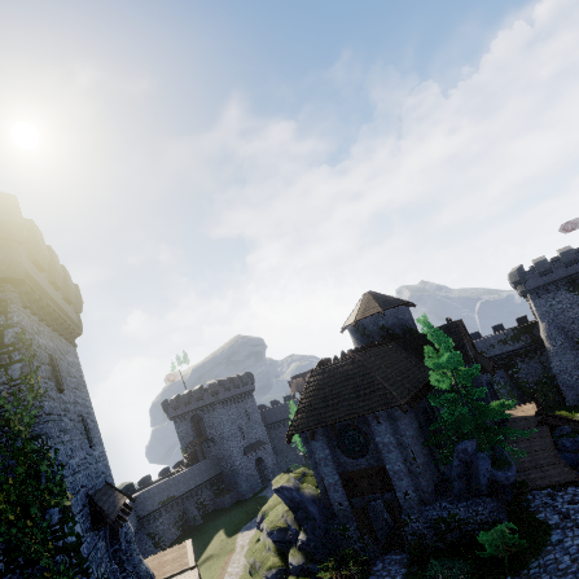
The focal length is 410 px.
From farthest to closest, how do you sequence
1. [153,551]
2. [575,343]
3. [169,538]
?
[575,343], [169,538], [153,551]

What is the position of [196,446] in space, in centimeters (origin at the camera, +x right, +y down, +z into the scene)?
(-1364, 2306, 5703)

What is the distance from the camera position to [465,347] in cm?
3162

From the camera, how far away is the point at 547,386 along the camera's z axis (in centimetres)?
5354

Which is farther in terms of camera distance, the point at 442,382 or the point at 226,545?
the point at 226,545

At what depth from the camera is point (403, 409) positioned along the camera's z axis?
20.9m

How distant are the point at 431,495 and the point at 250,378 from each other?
49058 millimetres

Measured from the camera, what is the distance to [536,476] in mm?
21644

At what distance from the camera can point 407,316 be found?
35319mm

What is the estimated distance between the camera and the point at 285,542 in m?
23.2

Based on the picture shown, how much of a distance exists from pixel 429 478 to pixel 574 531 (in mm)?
6760

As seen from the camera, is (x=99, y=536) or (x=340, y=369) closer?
(x=99, y=536)

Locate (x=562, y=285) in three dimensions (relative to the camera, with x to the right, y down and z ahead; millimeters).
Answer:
(31236, 93, 51183)

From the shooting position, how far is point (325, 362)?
1000 inches

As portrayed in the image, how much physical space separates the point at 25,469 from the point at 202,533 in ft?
134

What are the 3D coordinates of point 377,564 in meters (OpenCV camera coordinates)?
(4.56, 14.37, 20.47)

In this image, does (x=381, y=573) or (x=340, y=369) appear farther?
(x=340, y=369)

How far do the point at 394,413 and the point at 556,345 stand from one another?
126ft

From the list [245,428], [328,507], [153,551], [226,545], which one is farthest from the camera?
[245,428]

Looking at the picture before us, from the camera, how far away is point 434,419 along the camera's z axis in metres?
27.3

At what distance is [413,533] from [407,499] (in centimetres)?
162

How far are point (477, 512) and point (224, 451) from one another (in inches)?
1770

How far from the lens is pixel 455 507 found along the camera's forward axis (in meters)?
19.9
